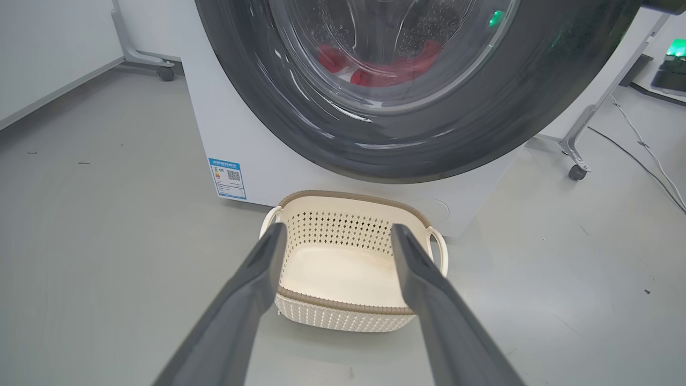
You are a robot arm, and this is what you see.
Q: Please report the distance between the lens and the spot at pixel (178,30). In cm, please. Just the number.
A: 37
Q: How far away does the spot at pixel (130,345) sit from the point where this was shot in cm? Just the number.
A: 40
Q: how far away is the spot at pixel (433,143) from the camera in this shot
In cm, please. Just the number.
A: 40
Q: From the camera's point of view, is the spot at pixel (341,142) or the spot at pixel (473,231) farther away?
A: spot at pixel (473,231)
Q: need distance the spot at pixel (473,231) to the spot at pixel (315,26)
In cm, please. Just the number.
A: 60
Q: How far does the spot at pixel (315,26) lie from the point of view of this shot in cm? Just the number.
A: 40
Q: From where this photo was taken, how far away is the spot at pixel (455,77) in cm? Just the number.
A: 39
